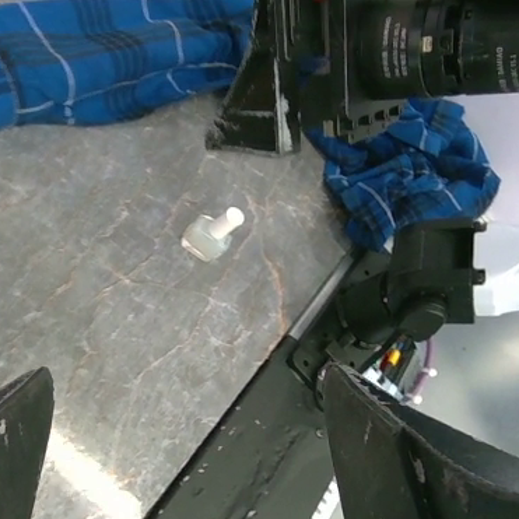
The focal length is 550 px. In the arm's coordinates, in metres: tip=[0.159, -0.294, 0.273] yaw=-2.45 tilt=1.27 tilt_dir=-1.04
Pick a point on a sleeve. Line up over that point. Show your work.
Sleeve: at (97, 58)
Spot straight below the gripper: (13, 461)
Offset right in the image ≈ 0.021 m
Offset up in the image ≈ 0.315 m
Image right, in the arm's axes = (cos(yaw), sin(yaw)) = (cos(-2.45), sin(-2.45)) = (-0.770, -0.638)
Image up, in the arm's axes = (-sin(yaw), cos(yaw)) = (0.638, -0.770)
Move = offset right × image right + offset up × image up = 0.021 × (-0.770, -0.638) + 0.315 × (0.638, -0.770) = (0.185, -0.256) m
New position = tip + move = (0.159, -0.294) + (0.185, -0.256) = (0.344, -0.550) m
Distance to move = √(0.185² + (-0.256)²) = 0.316 m
Lined up before moving (within 0.02 m)? 0.316 ≥ 0.02, so no
